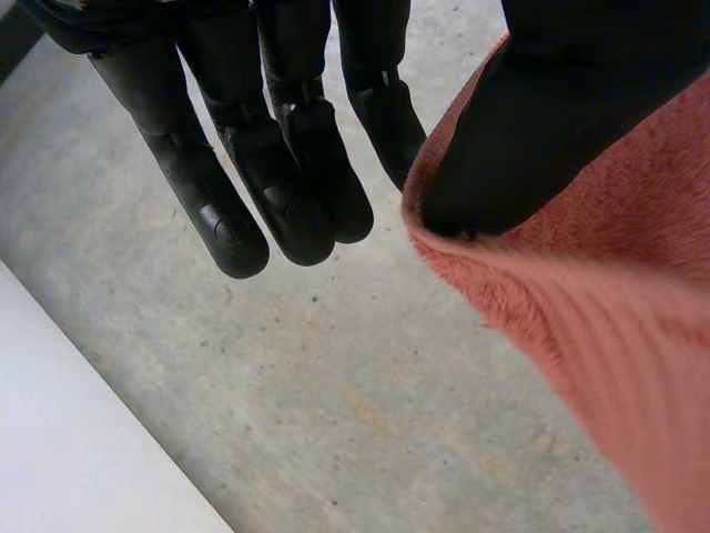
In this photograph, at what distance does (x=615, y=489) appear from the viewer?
43.8 centimetres

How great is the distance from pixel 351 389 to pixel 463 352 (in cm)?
14.4

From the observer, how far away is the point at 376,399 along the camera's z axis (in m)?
0.524

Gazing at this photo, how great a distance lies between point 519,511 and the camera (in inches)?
18.01

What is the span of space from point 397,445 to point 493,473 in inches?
4.26

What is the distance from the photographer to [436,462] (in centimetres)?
49.1

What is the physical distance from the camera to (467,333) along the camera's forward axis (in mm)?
503

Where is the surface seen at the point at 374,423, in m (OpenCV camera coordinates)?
(0.022, 0.184, 0.521)

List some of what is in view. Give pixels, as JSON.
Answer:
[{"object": "towel", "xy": [621, 334]}]

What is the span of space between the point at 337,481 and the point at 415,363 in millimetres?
172

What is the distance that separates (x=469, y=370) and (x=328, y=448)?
197 millimetres

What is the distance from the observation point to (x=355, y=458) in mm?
521

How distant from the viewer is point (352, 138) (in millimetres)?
580

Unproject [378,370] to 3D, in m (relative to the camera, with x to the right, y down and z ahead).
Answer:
(0.028, 0.121, 0.529)

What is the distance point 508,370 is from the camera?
485 millimetres
